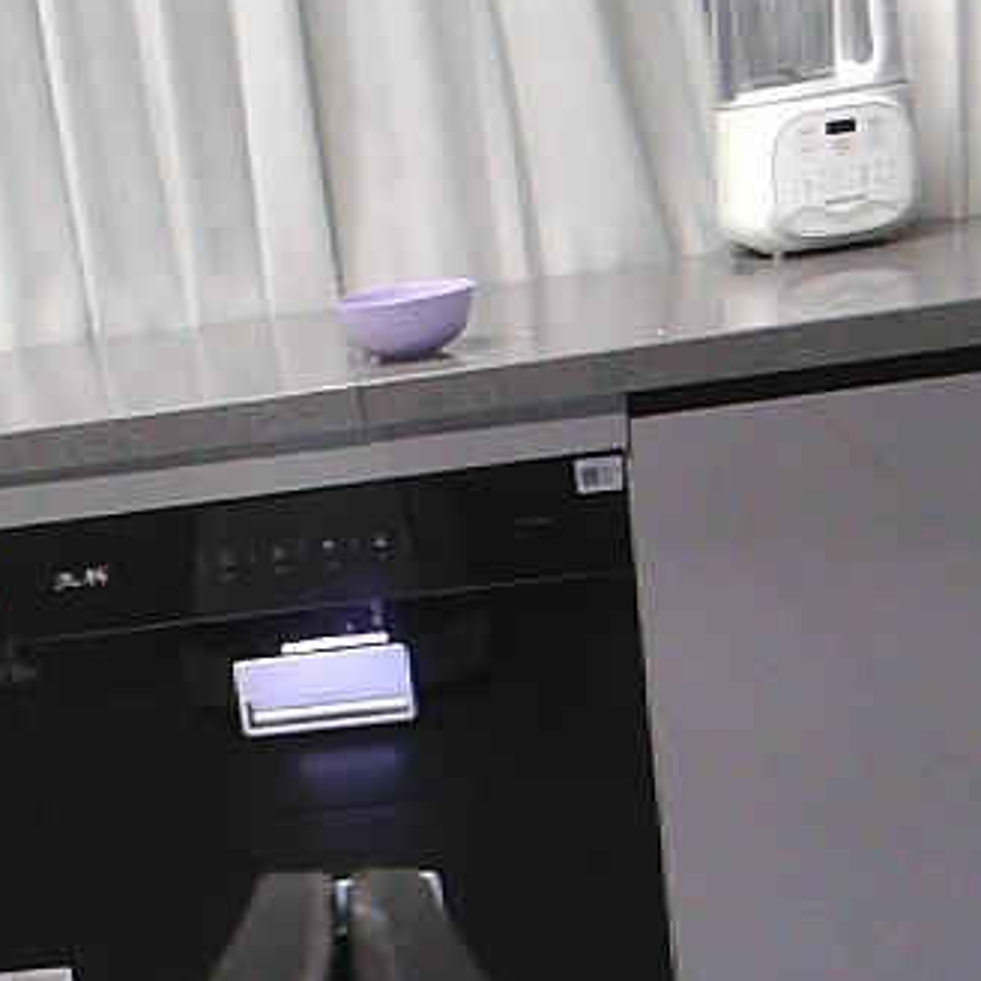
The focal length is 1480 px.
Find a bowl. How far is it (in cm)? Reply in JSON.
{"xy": [402, 321], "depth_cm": 130.7}
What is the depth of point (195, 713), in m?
1.384
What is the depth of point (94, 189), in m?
1.846
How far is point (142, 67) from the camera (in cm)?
182.4
